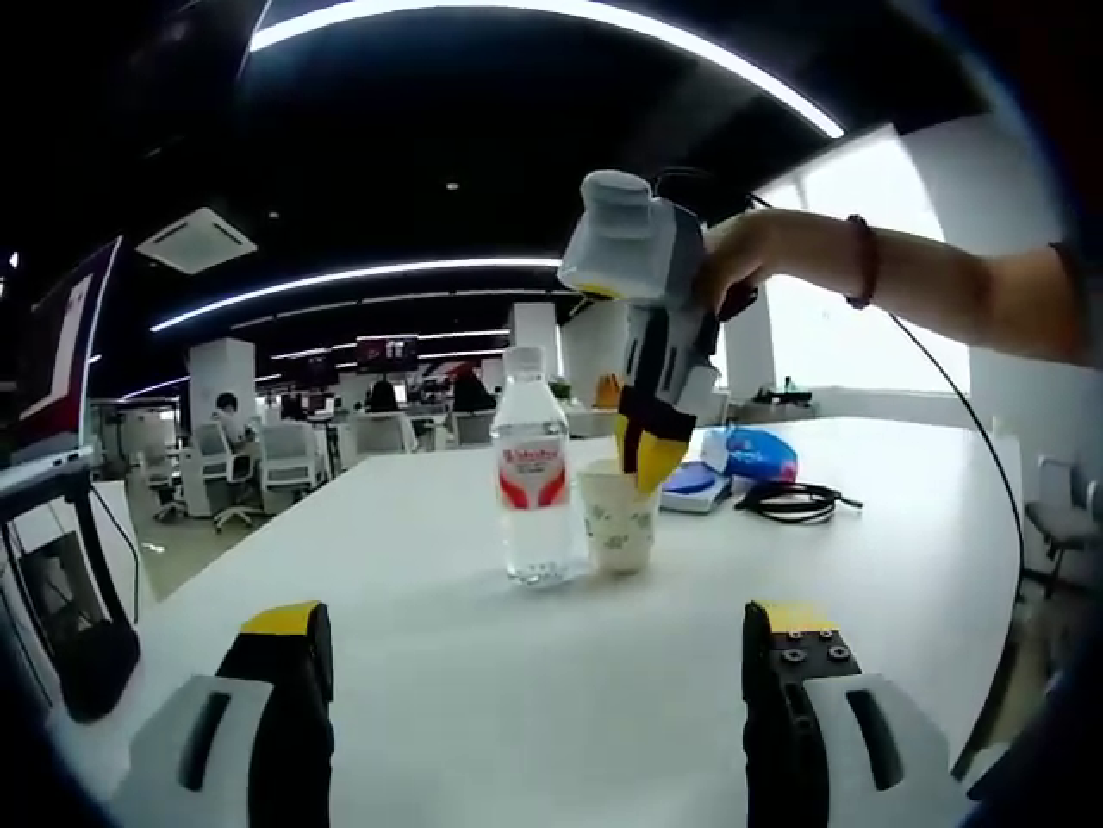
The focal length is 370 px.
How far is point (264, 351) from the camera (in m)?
4.483
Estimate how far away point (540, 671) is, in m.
0.169
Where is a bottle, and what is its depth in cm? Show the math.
Location: (529, 421)
Opposite edges: (497, 469), (565, 465)
Span in pixels = sqrt((565 - 497)**2 + (469 - 465)**2) = 68 px
Actual span ~ 4.8 cm
Distance = focal length * actual span / span in pixels = 370 * 4.8 / 68 = 26.1 cm
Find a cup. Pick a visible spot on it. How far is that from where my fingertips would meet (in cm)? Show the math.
Where the fingertips would meet: at (538, 580), depth ~ 12.4 cm
Cup: at (617, 513), depth ~ 26.4 cm
Ahead = object depth - fingertip depth = 26.4 - 12.4 = 14.0 cm
Right of the fingertips ~ 5.6 cm
Down from the fingertips ~ 0.4 cm
Distance = sqrt(ahead**2 + right**2 + down**2) = sqrt(14.0**2 + 5.6**2 + 0.4**2) = 15.1 cm
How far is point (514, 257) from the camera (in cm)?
402.7
